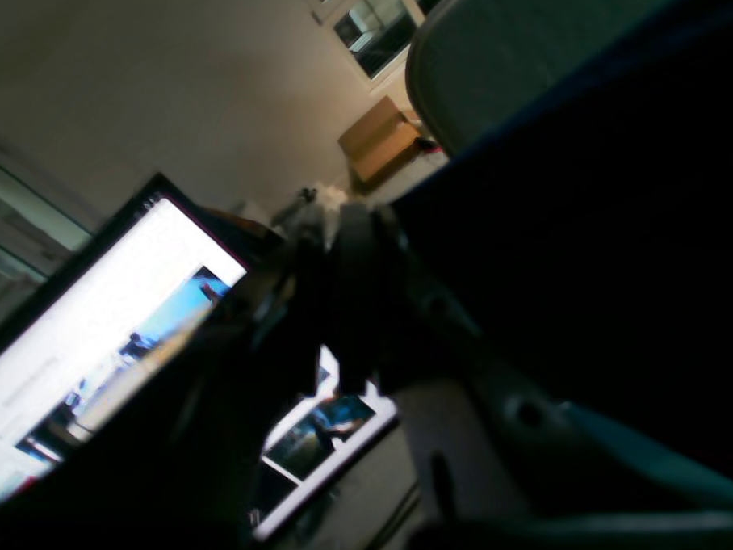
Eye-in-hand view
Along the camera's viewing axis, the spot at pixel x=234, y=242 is 0.378 meters out.
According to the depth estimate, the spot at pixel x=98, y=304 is 0.350 meters from the camera.
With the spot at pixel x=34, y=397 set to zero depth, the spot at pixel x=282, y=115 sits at 2.950 meters.
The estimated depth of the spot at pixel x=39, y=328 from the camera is 0.338 meters.
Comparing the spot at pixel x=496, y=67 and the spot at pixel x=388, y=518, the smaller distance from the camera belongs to the spot at pixel x=496, y=67.
